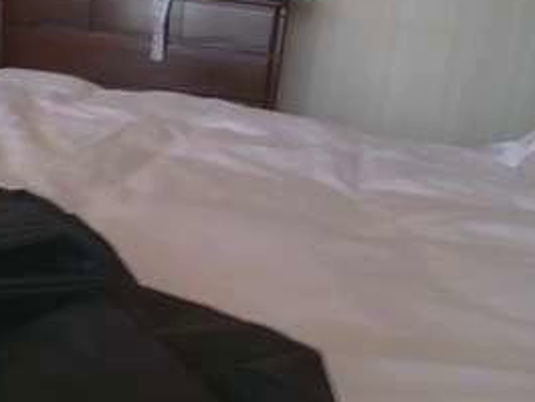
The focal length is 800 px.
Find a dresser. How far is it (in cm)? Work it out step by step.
Location: (69, 23)
Endpoints: (1, 16), (281, 52)
Apparent span = sqrt((281 - 1)^2 + (52 - 16)^2) = 282 px
True span ≈ 112.8 cm
Depth = focal length * true span / apparent span = 800 * 112.8 / 282 = 320.0 cm
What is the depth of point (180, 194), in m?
0.853
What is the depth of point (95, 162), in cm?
95.5
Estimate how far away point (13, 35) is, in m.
3.170
